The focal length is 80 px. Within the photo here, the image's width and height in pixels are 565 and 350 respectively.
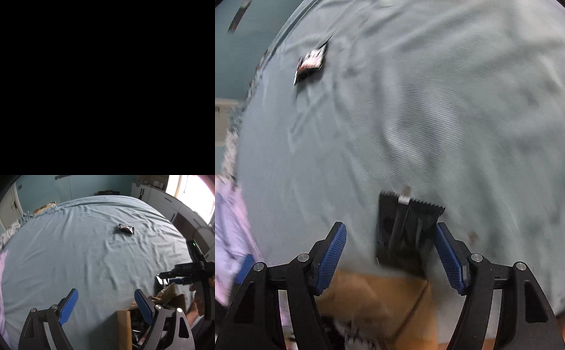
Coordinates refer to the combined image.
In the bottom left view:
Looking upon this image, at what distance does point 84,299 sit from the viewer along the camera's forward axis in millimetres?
194

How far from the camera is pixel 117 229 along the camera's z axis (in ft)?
1.086

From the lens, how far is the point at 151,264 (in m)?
0.257

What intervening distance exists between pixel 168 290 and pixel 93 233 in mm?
313

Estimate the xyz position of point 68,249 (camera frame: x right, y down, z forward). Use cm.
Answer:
(-13.7, -5.9, 26.7)

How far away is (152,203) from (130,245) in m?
1.355

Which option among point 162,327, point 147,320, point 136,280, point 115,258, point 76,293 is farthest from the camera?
point 115,258

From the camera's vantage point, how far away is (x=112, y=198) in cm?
59.7

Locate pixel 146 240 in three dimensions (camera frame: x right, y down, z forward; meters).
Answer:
(0.166, -0.111, 0.309)

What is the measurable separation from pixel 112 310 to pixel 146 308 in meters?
0.133

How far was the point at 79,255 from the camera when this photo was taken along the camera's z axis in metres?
0.257

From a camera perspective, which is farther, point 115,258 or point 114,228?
point 114,228

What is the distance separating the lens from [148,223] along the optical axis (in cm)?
37.7

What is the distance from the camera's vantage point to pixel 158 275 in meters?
0.238

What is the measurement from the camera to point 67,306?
0.078 m

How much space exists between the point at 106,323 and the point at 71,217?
51.9 cm

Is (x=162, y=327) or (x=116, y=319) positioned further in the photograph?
(x=116, y=319)
